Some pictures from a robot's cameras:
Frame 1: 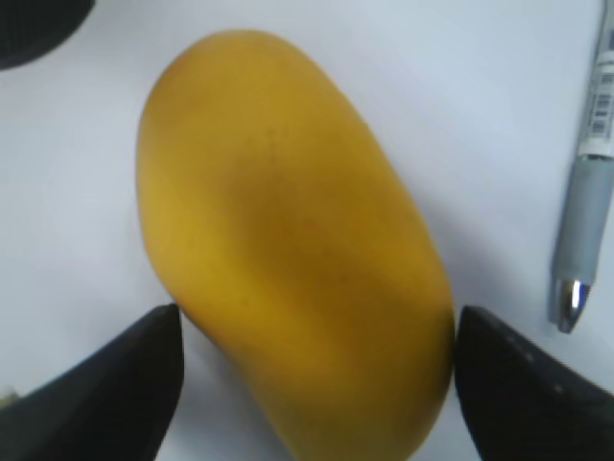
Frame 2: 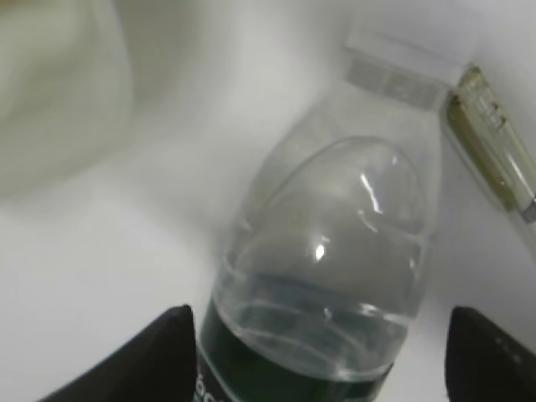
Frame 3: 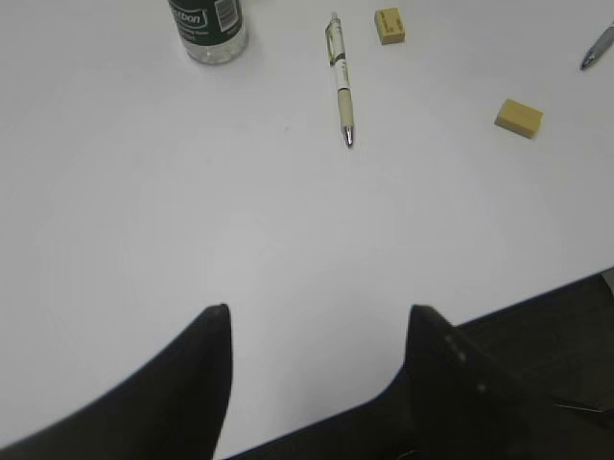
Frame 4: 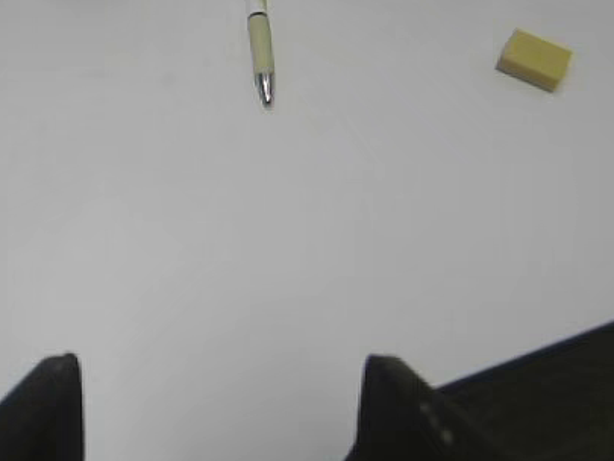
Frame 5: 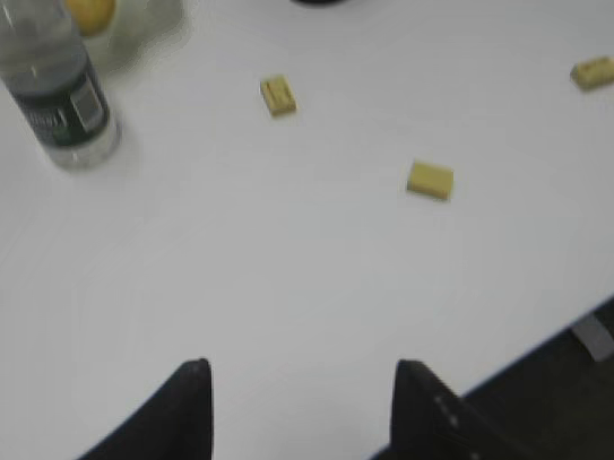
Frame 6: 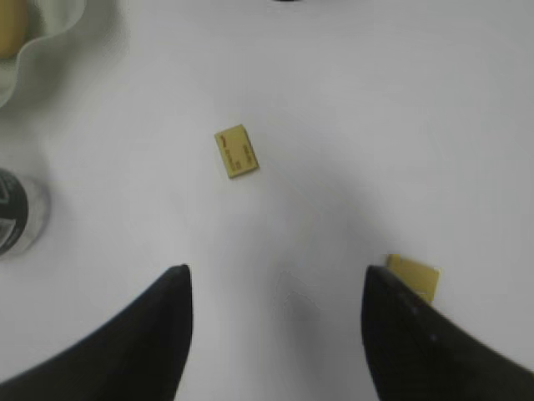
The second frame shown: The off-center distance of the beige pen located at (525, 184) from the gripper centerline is 0.067 m right.
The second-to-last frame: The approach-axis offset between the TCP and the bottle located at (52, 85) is 0.280 m.
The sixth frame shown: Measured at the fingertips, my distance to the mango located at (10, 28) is 0.269 m.
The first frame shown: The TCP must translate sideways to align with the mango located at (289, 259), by 0.006 m left.
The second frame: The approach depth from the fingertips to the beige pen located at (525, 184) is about 0.045 m.
